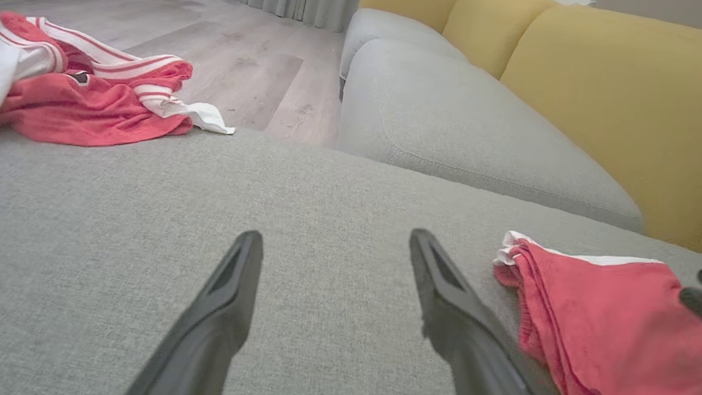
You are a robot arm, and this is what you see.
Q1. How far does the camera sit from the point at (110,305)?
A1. 19.6 cm

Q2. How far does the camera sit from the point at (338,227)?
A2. 30.7 cm

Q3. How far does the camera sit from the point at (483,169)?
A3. 64.7 cm

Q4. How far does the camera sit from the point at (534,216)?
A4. 44.7 cm

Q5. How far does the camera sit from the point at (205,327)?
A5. 6.9 cm

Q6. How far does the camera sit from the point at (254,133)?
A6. 44.9 cm

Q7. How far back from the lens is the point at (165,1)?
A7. 267.2 cm

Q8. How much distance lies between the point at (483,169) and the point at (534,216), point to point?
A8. 21.2 cm

